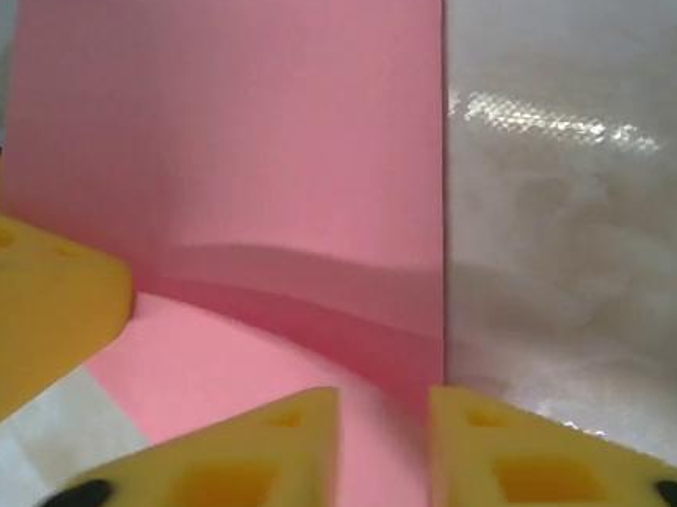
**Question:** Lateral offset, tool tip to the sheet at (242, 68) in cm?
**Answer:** left by 3.1

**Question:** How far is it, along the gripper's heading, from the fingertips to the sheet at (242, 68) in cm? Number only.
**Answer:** 6.2

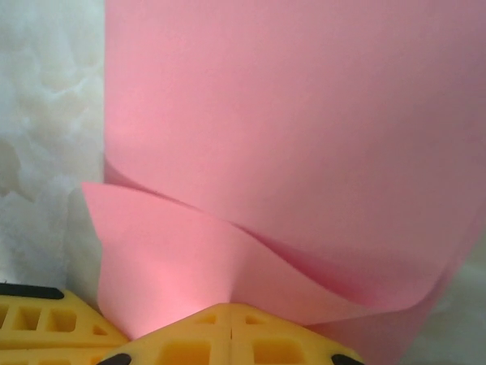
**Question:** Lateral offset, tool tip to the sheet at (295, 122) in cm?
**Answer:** right by 1.3

